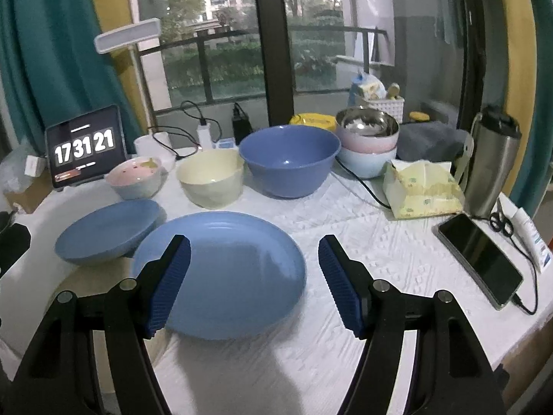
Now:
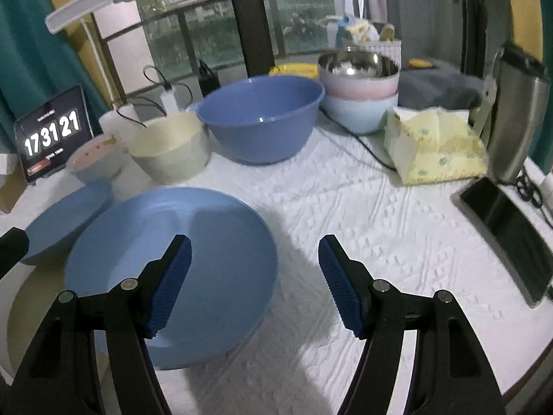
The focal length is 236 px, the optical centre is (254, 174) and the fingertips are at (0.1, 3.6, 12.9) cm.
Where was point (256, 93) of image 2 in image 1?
[285, 139]
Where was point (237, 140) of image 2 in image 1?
[269, 178]
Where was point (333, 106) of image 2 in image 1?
[345, 155]
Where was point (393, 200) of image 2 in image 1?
[387, 229]
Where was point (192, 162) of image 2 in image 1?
[232, 192]
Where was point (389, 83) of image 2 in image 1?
[390, 140]
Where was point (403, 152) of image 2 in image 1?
[396, 194]
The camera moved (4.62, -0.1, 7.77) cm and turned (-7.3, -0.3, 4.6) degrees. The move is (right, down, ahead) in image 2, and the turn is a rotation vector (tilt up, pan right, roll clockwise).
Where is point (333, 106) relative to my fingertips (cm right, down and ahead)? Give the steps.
Match in image 1: (345, 155)
Lens distortion: too large to triangulate
Depth ≈ 28.7 cm
Right of the camera ≈ 10.3 cm
Down from the camera ≈ -8.9 cm
Offset = (right, down, depth) - fingertips = (10.3, -8.9, 28.7) - (0.1, 3.6, 12.9) = (10.2, -12.5, 15.8) cm
Between the fingers? no
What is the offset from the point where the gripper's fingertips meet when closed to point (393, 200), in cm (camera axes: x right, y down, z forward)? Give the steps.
Match in image 1: (387, 229)
Lens distortion: too large to triangulate
Depth ≈ 21.5 cm
Right of the camera ≈ 14.6 cm
Down from the camera ≈ 2.6 cm
Offset = (right, down, depth) - fingertips = (14.6, 2.6, 21.5) - (0.1, 3.6, 12.9) = (14.5, -1.0, 8.6) cm
Between the fingers? no
